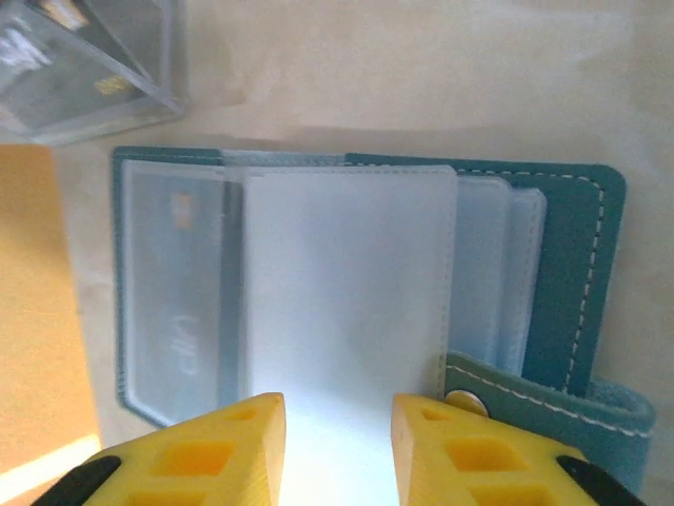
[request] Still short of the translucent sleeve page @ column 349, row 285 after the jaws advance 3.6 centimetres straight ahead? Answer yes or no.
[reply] no
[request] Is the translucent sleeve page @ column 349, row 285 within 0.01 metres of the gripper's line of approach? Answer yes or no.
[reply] no
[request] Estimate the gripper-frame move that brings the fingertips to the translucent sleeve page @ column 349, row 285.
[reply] right by 0.2 centimetres, up by 2.4 centimetres, forward by 1.6 centimetres
